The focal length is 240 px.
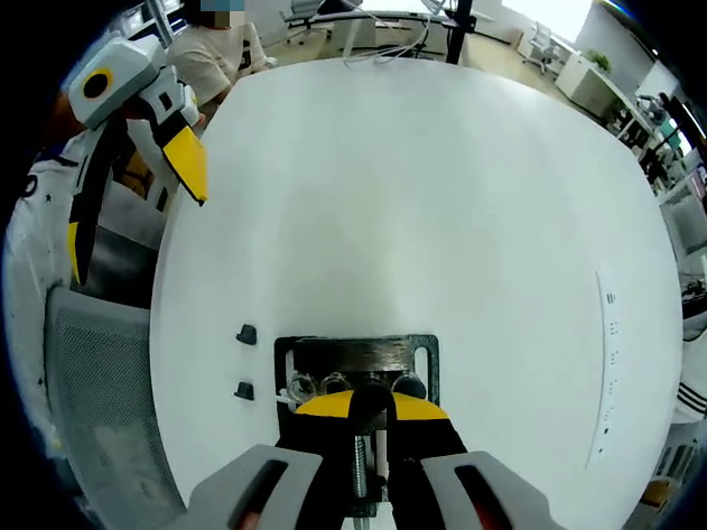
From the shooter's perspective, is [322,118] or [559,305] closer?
[559,305]

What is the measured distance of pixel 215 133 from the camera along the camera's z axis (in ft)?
0.95

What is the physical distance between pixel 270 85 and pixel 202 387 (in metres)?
0.47

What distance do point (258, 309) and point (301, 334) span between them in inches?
1.88

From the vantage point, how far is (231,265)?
0.22 meters

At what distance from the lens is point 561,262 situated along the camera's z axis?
0.655 ft

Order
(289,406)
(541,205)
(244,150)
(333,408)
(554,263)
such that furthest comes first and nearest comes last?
(244,150), (541,205), (554,263), (289,406), (333,408)

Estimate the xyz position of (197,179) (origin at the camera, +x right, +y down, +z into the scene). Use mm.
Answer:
(-86, -48, 104)

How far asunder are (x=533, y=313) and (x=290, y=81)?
0.50 metres

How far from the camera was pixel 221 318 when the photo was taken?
20.2cm

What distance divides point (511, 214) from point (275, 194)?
0.26 meters

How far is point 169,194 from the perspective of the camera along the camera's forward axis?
10.17 inches

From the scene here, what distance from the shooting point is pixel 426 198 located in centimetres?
22.8

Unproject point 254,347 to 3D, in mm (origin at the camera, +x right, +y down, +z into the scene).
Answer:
(-90, 74, 193)

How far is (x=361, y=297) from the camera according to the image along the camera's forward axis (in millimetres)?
202

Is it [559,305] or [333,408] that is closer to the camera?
[333,408]

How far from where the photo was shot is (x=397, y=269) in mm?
207
